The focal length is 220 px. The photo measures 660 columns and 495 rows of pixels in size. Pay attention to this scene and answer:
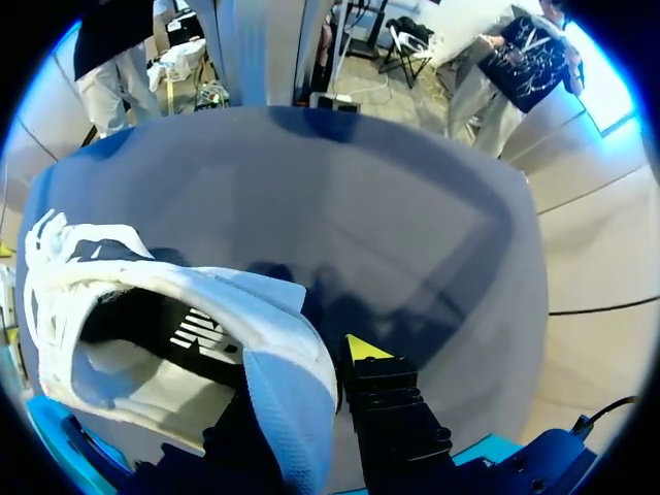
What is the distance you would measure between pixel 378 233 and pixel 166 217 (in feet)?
0.942

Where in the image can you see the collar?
(277, 381)

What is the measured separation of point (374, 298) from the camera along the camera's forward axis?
0.851 ft

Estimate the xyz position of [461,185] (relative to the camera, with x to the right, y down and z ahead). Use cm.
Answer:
(24.3, -12.3, 33.0)

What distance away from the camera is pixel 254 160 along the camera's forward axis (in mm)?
268

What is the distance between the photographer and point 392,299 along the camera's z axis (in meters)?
0.263

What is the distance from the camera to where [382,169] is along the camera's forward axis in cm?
30.1

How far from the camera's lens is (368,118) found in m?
0.321

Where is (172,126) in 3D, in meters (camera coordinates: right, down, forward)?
(-0.268, -0.218, 0.256)

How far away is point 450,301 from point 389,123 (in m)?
0.313

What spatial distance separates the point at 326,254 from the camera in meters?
0.260

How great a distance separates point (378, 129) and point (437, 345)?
0.352 meters

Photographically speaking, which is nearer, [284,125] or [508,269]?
[284,125]

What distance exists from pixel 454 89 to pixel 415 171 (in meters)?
2.496

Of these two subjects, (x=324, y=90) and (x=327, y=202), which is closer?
(x=327, y=202)

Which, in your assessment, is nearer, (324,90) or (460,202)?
(460,202)

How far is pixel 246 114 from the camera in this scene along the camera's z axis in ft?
0.926

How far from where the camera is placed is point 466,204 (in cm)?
32.3
